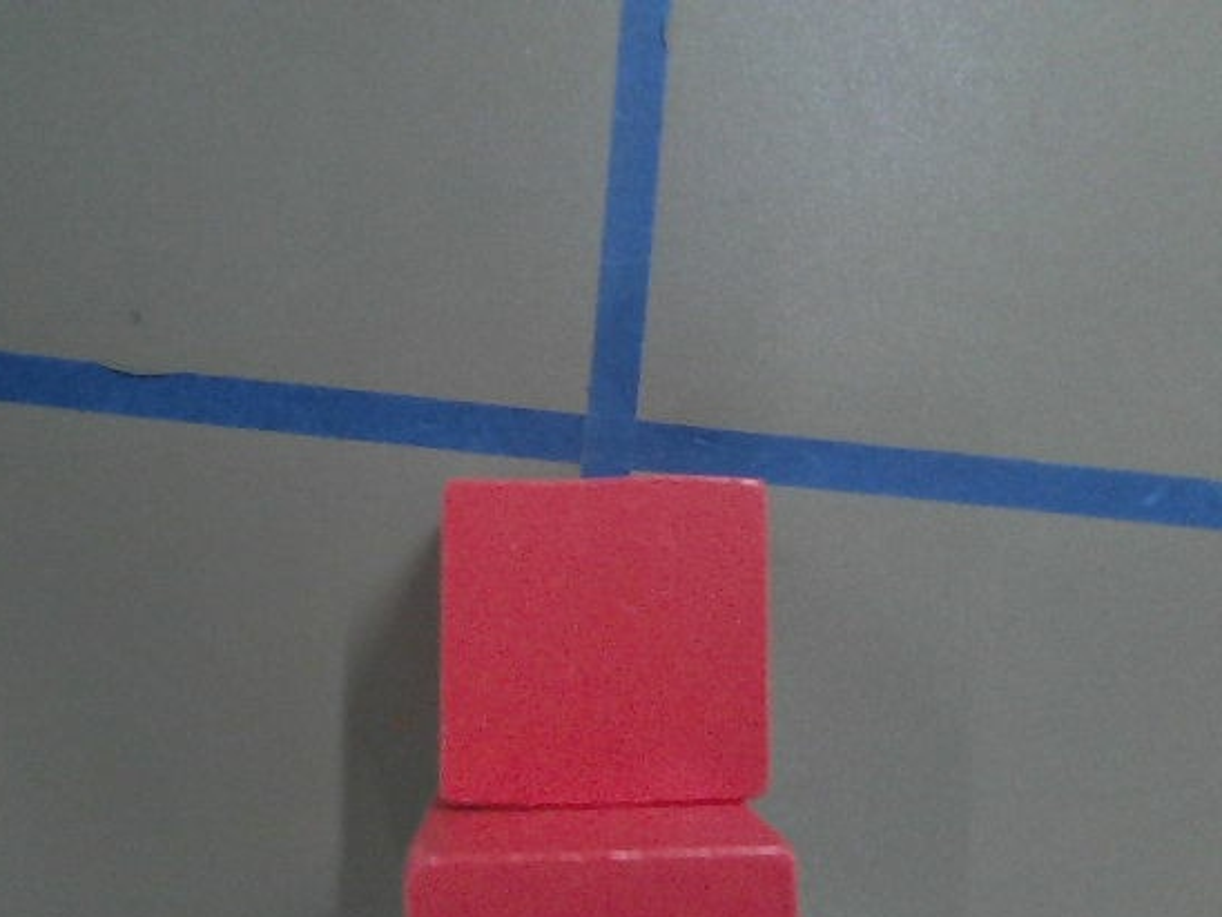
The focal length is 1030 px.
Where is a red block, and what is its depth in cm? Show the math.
Position in the image: (605, 601)
Edge pixels: (604, 480), (604, 804)
Apparent size = 804 - 480 = 324 px
True size: about 4.9 cm
Distance from the camera = focal length * true size / apparent size = 1030 * 4.9 / 324 = 15.6 cm
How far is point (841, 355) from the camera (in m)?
0.21
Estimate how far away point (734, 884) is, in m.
0.13
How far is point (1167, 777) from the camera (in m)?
0.20
